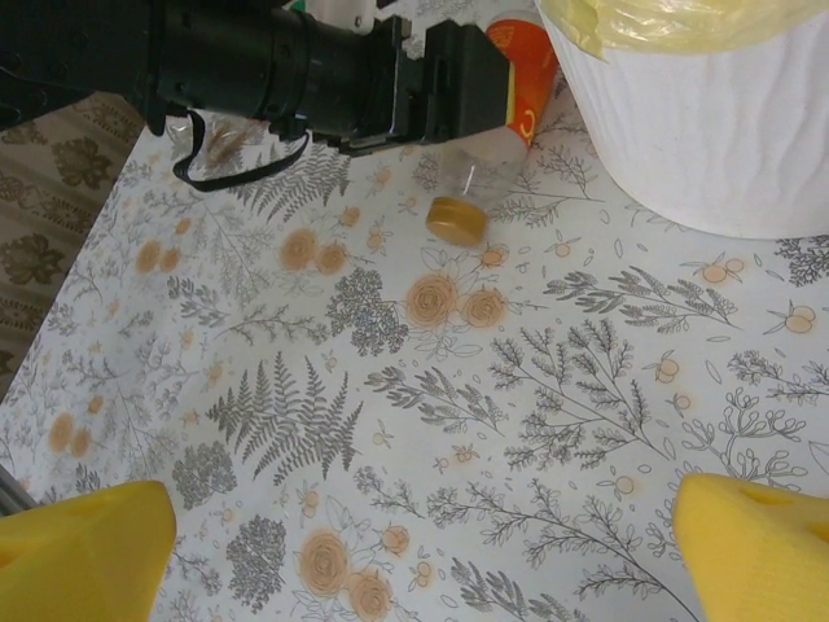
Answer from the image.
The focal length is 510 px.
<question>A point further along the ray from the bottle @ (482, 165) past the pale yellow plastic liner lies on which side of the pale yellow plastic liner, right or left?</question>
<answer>right</answer>
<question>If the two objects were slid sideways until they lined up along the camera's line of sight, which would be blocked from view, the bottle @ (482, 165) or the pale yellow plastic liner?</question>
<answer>the bottle</answer>
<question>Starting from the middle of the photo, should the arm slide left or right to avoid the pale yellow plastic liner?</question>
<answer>left</answer>
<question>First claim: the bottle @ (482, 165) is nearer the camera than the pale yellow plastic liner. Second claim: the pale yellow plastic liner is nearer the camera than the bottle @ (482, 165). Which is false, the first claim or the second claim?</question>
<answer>the first claim</answer>
